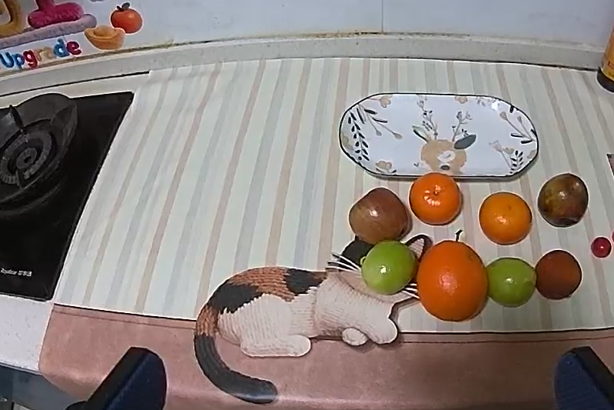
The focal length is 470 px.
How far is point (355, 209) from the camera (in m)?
0.535
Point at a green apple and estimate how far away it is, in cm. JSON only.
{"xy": [511, 278], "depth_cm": 48.6}
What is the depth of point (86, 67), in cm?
76.3
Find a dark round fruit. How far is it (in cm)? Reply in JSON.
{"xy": [558, 274], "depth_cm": 47.9}
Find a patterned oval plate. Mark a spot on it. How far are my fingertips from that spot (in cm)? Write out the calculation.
Where the fingertips would meet: at (358, 334), depth ≈ 13.1 cm
Patterned oval plate: at (400, 135), depth ≈ 65.4 cm
Ahead = object depth − fingertip depth = 65.4 − 13.1 = 52.3 cm
Right of the fingertips ≈ 5.8 cm
Down from the fingertips ≈ -14.1 cm
Total distance = √(ahead² + right² + down²) = √(52.3² + 5.8² + (-14.1)²) = 54.5 cm
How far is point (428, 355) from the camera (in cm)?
48.4
